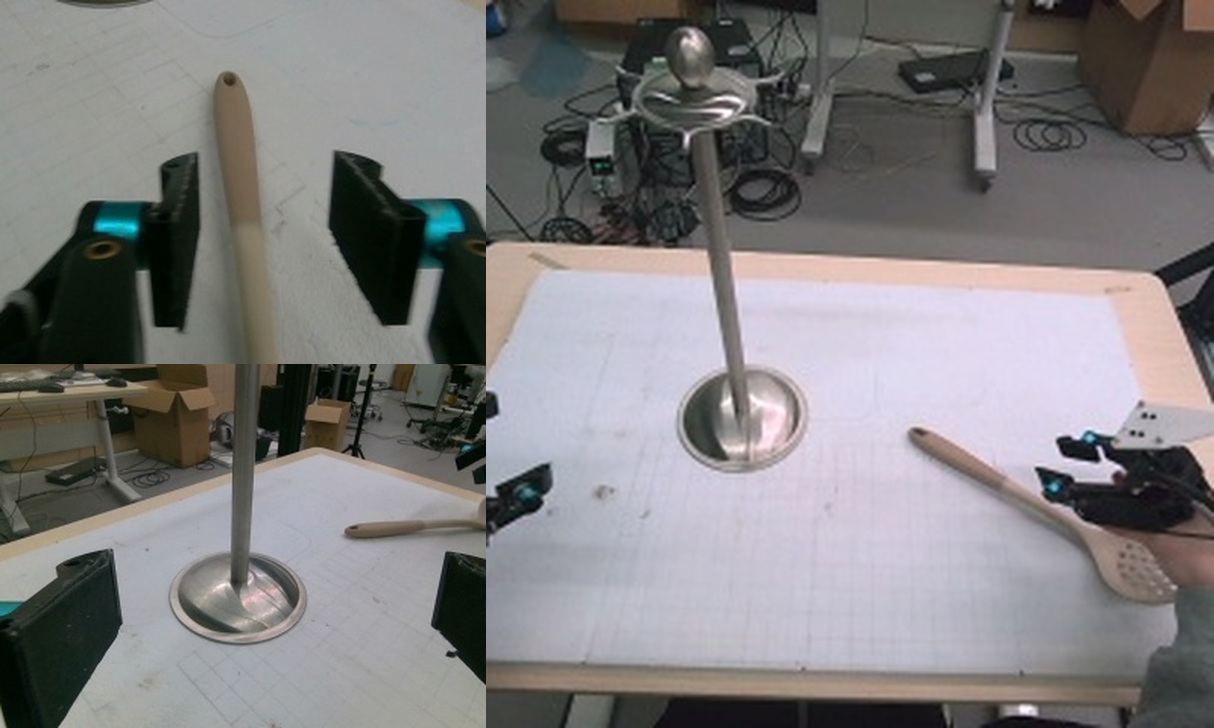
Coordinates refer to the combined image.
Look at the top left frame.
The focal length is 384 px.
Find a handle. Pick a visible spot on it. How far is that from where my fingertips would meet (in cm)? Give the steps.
Where the fingertips would meet: pixel (257, 192), depth: about 11.2 cm
Handle: pixel (242, 162), depth: about 21.8 cm
Ahead = object depth - fingertip depth = 21.8 - 11.2 = 10.6 cm
Right of the fingertips: about 0.0 cm
Down from the fingertips: about -1.1 cm
Straight-line distance = sqrt(ahead^2 + right^2 + down^2) = sqrt(10.6^2 + 0.0^2 + (-1.1)^2) = 10.7 cm
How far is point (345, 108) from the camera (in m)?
0.262
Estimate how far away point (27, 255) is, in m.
0.190
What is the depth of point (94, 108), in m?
0.249
